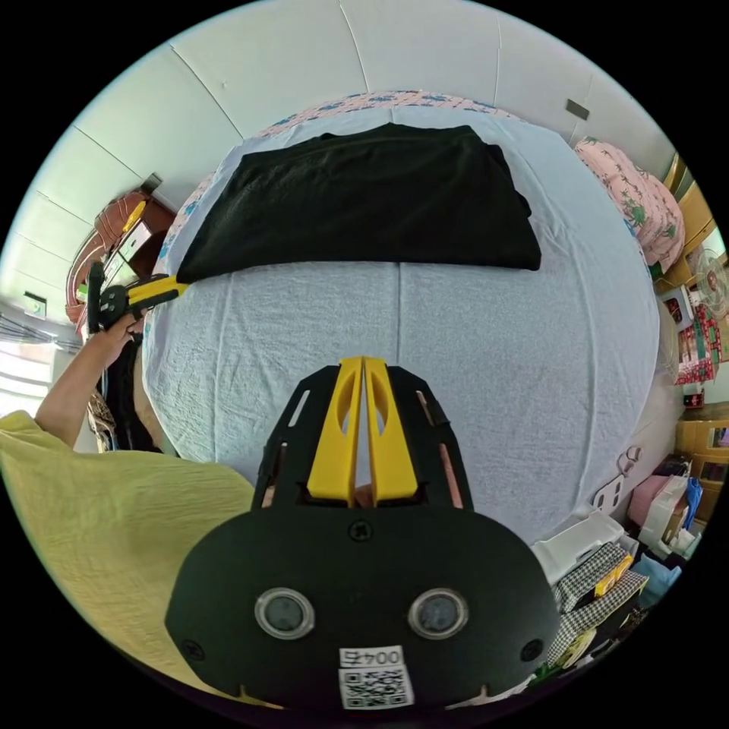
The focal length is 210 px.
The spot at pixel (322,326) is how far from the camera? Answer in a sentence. From the viewpoint of this photo, the spot at pixel (322,326) is 30.1 centimeters away.
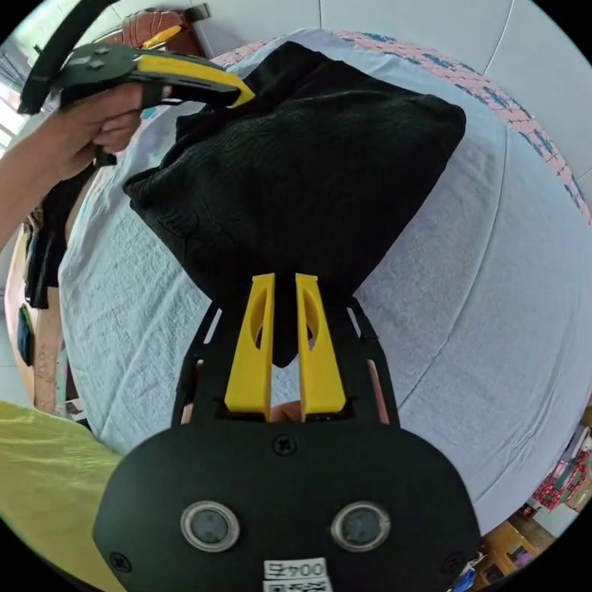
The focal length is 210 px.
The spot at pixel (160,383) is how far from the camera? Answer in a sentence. From the viewpoint of this photo, the spot at pixel (160,383) is 24.0 centimeters away.
